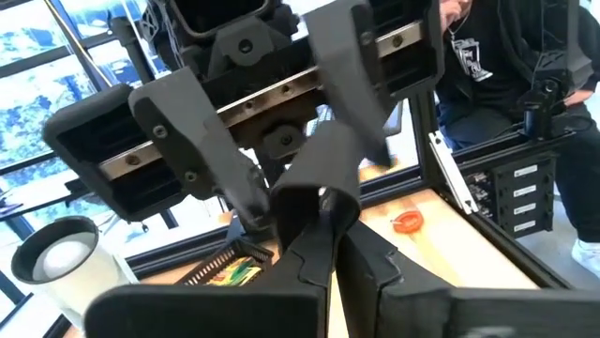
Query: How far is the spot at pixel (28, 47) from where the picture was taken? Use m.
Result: 2.664 m
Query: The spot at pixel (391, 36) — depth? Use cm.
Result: 14.9 cm
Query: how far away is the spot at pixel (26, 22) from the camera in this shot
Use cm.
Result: 258.7 cm
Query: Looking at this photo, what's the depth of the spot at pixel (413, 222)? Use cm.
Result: 51.7 cm
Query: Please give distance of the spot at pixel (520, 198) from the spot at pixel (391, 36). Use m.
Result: 0.611 m
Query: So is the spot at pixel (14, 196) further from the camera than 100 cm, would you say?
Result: yep
